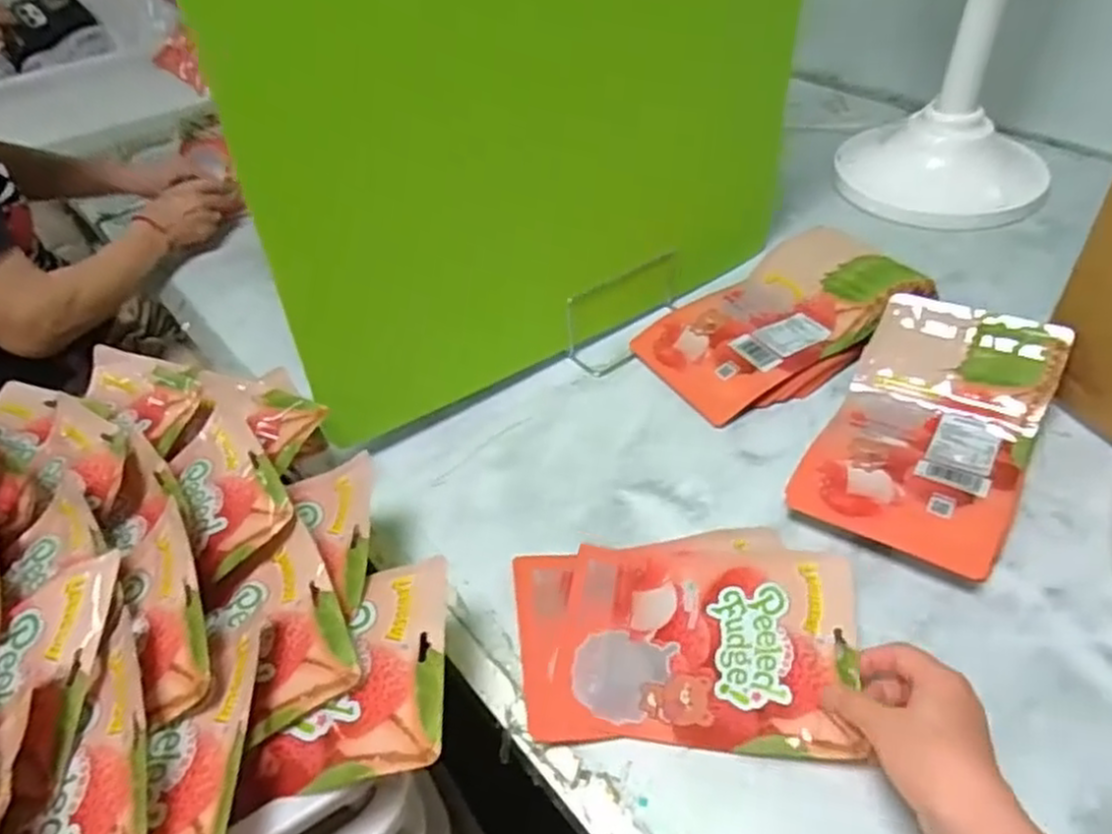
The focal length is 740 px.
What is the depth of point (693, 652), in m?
0.54
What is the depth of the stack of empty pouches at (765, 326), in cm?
80.3
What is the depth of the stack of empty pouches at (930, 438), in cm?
66.2
